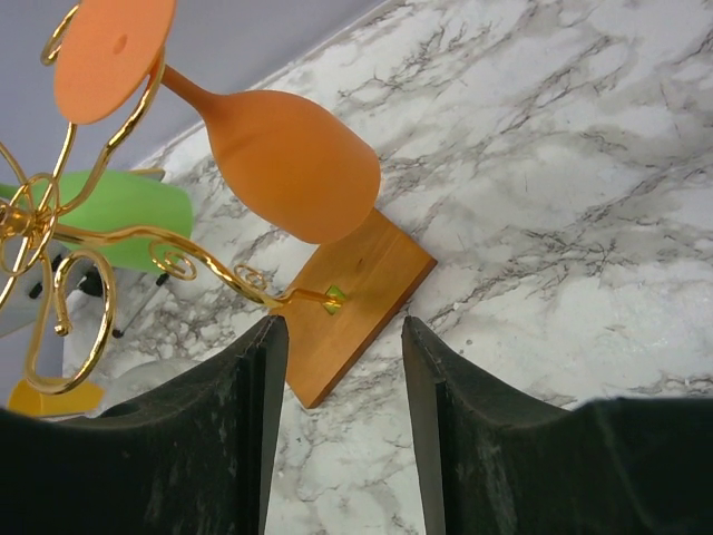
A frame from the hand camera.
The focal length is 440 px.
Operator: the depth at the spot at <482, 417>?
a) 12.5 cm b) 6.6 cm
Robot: b
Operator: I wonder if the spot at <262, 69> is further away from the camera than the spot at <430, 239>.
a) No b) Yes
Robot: b
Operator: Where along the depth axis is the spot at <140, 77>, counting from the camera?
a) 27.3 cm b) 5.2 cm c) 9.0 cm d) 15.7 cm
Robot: d
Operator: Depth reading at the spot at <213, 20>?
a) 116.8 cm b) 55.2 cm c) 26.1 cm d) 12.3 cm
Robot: b
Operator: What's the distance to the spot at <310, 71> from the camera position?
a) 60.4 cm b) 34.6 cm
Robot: a
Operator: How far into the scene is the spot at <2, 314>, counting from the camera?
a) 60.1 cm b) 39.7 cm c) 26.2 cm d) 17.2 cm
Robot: a
